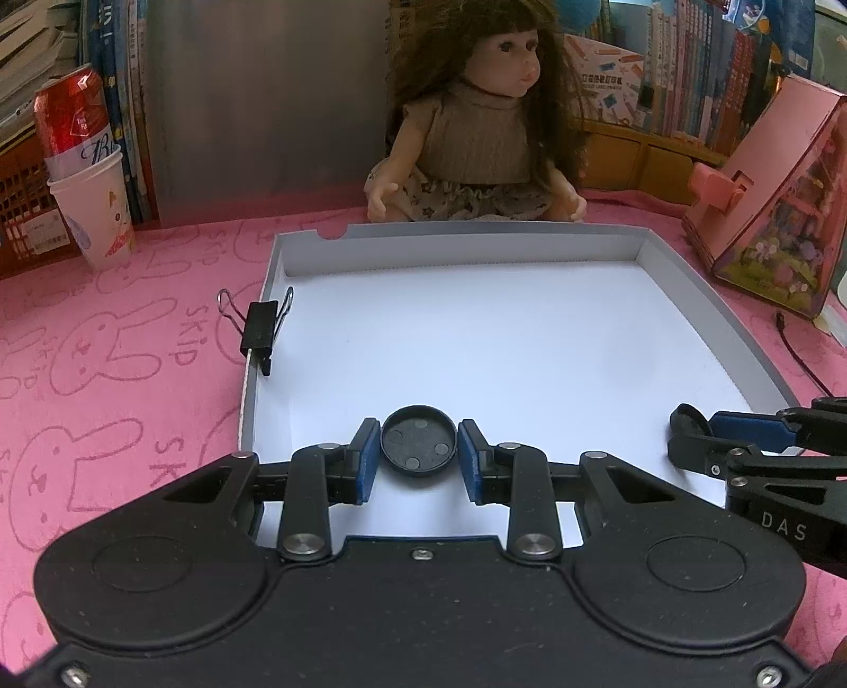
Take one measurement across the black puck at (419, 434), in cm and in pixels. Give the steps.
True span ≈ 3.1 cm
Edges: (419, 405), (419, 476)
Apparent span = 476 − 405 = 71 px
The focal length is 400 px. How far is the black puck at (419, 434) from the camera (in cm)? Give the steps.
Distance from the camera = focal length × true span / apparent span = 400 × 3.1 / 71 = 17.5 cm
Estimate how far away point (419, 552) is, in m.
0.06
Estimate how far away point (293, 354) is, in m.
0.21
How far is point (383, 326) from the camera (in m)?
0.23
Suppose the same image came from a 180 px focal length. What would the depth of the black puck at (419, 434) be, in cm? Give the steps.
Distance from the camera = focal length × true span / apparent span = 180 × 3.1 / 71 = 7.9 cm
